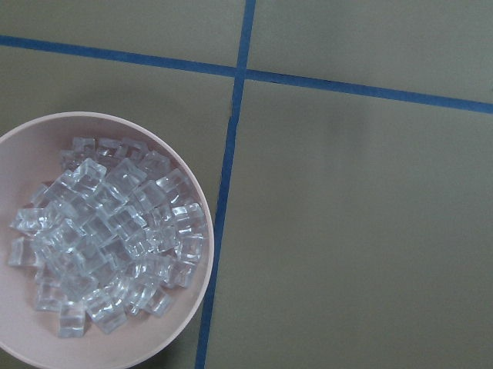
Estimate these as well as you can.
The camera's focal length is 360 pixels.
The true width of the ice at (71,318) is 2.2 centimeters.
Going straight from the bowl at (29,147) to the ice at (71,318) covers 15.1 centimeters.
